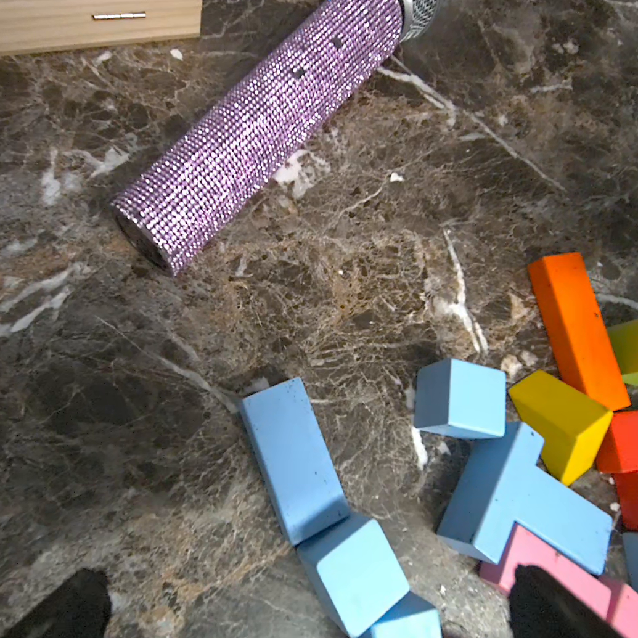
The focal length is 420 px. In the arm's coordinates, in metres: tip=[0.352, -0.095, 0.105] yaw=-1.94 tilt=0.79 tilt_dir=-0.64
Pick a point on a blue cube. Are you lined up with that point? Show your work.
Blue cube: pixel (458, 389)
Where the gripper would land if it went straight down: (246, 537)
Offset right in the picture ~ 0.089 m
Offset up in the picture ~ 0.058 m
Picture right, in the arm's axes = (cos(yaw), sin(yaw)) = (cos(-1.94), sin(-1.94)) = (-0.361, -0.933)
Picture up, in the arm's axes = (-sin(yaw), cos(yaw)) = (0.933, -0.361)
Move = offset right * picture right + offset up * picture up = 0.089 * (-0.361, -0.933) + 0.058 * (0.933, -0.361) = (0.022, -0.104) m
New position = tip + move = (0.352, -0.095) + (0.022, -0.104) = (0.374, -0.199) m
Distance to move = sqrt(0.022**2 + (-0.104)**2) = 0.106 m
Lined up (within 0.02 m)? 0.106 >= 0.02, so no
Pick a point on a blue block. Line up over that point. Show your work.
Blue block: pixel (294, 459)
Where the gripper would land if it went straight down: (246, 537)
Offset right in the picture ~ 0.017 m
Offset up in the picture ~ 0.029 m
Picture right, in the arm's axes = (cos(yaw), sin(yaw)) = (cos(-1.94), sin(-1.94)) = (-0.361, -0.933)
Picture up, in the arm's axes = (-sin(yaw), cos(yaw)) = (0.933, -0.361)
Move = offset right * picture right + offset up * picture up = 0.017 * (-0.361, -0.933) + 0.029 * (0.933, -0.361) = (0.021, -0.026) m
New position = tip + move = (0.352, -0.095) + (0.021, -0.026) = (0.373, -0.121) m
Distance to move = sqrt(0.021**2 + (-0.026)**2) = 0.033 m
Lined up already (within 0.02 m)? 0.033 >= 0.02, so no
